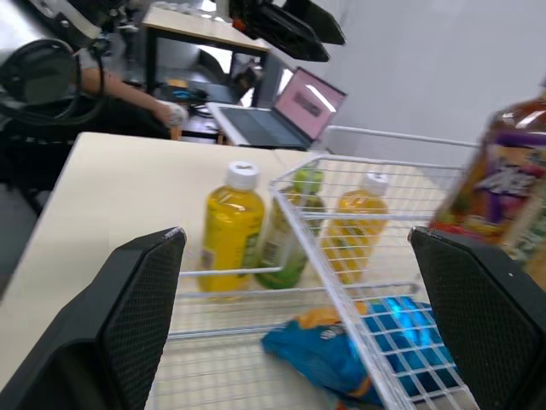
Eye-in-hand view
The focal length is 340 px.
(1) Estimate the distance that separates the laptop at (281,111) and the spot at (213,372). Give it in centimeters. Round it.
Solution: Approximately 111 cm.
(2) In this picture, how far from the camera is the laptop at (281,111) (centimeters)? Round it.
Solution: The laptop at (281,111) sits about 130 cm away.
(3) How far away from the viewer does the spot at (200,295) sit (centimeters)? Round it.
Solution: The camera is 39 cm from the spot at (200,295).
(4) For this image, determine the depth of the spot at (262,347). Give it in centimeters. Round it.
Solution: I'd estimate 36 cm.
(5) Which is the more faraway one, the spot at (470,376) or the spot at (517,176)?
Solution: I'd go with the spot at (517,176).
